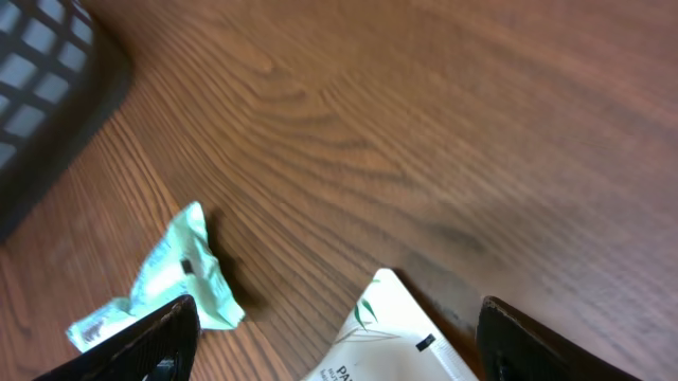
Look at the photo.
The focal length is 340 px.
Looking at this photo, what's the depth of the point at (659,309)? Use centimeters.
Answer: 13.4
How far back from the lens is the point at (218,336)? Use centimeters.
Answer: 20.6
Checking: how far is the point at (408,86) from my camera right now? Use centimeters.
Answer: 20.5
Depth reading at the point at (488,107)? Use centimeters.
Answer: 18.3
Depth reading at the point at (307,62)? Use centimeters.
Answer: 24.1
